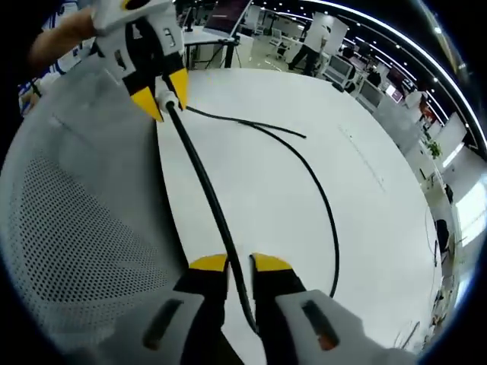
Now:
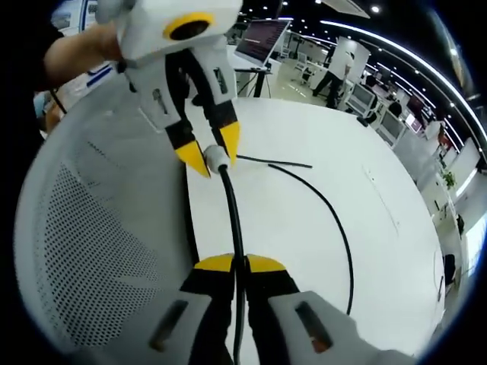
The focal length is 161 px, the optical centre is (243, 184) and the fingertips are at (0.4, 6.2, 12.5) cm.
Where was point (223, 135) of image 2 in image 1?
[172, 81]
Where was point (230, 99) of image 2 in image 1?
[178, 51]
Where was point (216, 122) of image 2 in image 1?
[166, 71]
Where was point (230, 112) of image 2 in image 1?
[179, 62]
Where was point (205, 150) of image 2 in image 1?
[157, 97]
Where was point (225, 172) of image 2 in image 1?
[174, 111]
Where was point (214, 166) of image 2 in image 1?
[162, 106]
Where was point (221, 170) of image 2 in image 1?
[169, 108]
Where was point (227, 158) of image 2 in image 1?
[175, 97]
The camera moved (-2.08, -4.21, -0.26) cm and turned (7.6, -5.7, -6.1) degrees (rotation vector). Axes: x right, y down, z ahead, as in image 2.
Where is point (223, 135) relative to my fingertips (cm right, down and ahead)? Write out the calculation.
Same point in image 1: (172, 81)
Lens distortion: too large to triangulate
Estimated depth ≈ 14.3 cm
Right of the camera ≈ -1.9 cm
Down from the camera ≈ -4.5 cm
From the fingertips = (right, down, depth) - fingertips = (-1.9, -4.5, 14.3) - (0.4, 6.2, 12.5) = (-2.3, -10.7, 1.8) cm
Is that point where the fingertips would close? no
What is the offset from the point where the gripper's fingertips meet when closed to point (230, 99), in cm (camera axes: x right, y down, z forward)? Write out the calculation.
Same point in image 1: (178, 51)
Lens distortion: too large to triangulate
Estimated depth ≈ 13.1 cm
Right of the camera ≈ -1.1 cm
Down from the camera ≈ -7.7 cm
From the fingertips = (right, down, depth) - fingertips = (-1.1, -7.7, 13.1) - (0.4, 6.2, 12.5) = (-1.5, -13.9, 0.6) cm
Is that point where the fingertips would close? no
